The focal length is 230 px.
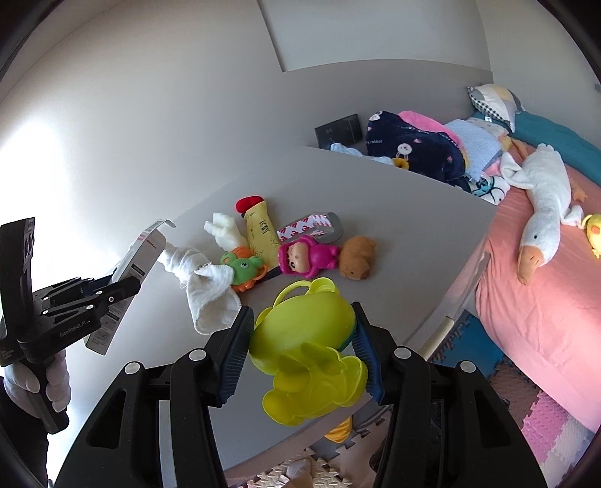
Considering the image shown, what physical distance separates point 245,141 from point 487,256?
0.73 meters

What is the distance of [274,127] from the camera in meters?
0.50

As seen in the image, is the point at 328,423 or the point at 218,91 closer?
the point at 328,423

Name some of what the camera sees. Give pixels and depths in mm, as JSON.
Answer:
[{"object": "pink doll", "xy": [301, 259], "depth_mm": 228}, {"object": "red-patterned pack", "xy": [309, 225], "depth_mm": 282}, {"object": "red cap", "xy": [249, 203], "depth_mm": 360}, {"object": "brown plush", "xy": [356, 258], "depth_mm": 219}, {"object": "yellow-green toy cup", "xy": [306, 348], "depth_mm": 86}, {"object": "knotted white cloth", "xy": [208, 284], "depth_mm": 253}]

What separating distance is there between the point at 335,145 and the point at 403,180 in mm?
332

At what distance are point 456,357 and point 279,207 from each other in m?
0.89

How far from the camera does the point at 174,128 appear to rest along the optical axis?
0.38 metres

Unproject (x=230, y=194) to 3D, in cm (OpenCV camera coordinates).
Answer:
(-15.1, -12.6, 47.0)

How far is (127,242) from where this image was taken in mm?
422

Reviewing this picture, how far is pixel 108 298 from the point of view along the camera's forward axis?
0.15 meters

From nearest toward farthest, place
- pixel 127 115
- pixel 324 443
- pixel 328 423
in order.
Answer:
pixel 328 423 < pixel 127 115 < pixel 324 443

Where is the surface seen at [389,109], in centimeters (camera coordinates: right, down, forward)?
(32.1, -51.6, 66.8)

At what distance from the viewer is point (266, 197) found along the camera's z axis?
1.342 ft

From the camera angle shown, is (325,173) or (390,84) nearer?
(325,173)

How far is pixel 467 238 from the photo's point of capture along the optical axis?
0.22 m

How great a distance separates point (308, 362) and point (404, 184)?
1.084 ft

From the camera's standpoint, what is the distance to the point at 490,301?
0.56 metres

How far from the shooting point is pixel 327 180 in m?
0.40
